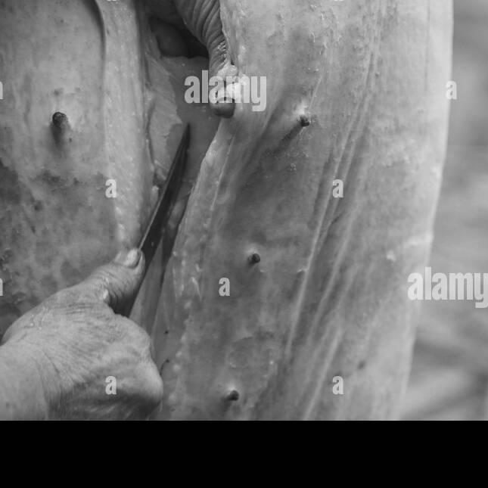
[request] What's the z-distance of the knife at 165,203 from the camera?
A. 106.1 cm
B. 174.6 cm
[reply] A
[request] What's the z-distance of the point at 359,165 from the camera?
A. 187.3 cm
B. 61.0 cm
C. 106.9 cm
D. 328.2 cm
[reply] C
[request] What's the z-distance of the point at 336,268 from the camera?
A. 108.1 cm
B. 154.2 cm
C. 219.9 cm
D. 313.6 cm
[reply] A
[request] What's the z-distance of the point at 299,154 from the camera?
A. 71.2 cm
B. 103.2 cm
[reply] B
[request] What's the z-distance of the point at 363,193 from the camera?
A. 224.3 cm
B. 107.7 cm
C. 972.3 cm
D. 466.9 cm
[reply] B
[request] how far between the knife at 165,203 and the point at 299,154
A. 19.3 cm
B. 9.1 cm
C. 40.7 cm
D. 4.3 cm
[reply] B
